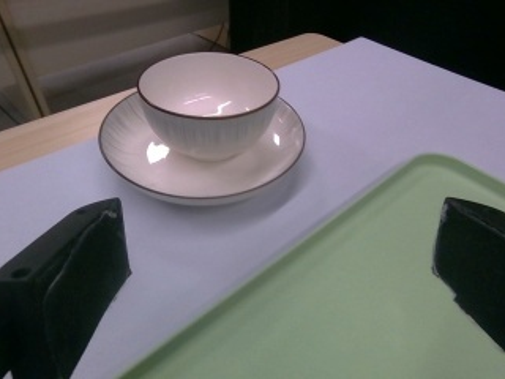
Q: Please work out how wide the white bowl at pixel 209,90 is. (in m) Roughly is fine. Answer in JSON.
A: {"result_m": 0.10}
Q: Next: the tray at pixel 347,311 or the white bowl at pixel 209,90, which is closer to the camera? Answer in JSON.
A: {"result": "tray"}
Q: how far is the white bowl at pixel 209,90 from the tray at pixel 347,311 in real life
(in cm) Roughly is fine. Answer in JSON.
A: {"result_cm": 23}
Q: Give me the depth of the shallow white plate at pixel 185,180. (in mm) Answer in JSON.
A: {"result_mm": 297}
